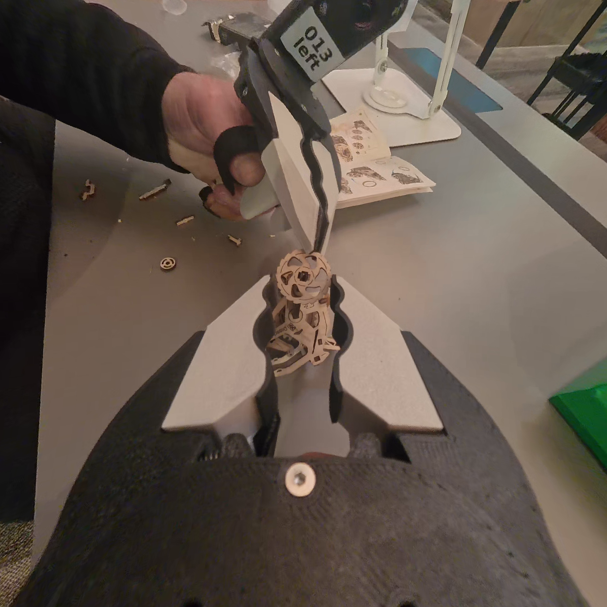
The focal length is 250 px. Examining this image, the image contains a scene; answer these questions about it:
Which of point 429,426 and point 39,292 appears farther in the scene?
point 39,292

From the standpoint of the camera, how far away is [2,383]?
0.19m

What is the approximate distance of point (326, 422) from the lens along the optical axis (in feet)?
0.63

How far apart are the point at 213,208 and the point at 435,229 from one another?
246 mm

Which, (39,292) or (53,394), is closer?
(53,394)

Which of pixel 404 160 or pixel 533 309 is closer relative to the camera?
pixel 533 309

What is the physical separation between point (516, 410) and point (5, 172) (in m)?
0.46

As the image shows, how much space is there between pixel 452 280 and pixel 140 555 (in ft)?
0.97

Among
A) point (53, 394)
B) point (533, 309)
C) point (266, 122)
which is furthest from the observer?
point (533, 309)

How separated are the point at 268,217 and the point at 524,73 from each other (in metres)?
3.42

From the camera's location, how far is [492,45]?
1.37m

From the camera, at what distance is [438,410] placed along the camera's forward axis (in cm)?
6.7

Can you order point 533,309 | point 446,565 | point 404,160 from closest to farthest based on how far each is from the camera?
point 446,565, point 533,309, point 404,160

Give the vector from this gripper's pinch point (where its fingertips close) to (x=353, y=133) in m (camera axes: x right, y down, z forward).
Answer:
(0.068, -0.217, 0.194)

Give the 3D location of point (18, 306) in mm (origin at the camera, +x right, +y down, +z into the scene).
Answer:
(-232, 2, 207)

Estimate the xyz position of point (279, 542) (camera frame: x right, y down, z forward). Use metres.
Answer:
(-0.004, 0.039, 0.042)

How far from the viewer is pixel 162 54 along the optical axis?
7.81 inches

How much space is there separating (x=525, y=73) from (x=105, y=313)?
11.819 ft

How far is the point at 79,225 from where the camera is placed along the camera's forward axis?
0.25 metres

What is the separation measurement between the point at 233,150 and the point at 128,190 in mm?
189

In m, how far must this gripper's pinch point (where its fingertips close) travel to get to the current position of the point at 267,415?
0.09

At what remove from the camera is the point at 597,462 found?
0.641ft

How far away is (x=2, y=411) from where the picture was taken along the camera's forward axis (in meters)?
0.18

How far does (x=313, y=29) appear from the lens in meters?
0.17

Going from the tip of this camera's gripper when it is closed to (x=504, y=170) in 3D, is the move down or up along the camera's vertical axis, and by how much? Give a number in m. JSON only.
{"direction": "up", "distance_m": 0.179}

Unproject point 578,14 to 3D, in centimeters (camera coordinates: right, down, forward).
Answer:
(267.6, -280.8, 247.6)

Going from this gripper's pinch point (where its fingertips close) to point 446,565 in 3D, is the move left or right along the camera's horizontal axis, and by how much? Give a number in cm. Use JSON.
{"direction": "right", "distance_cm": 2.2}
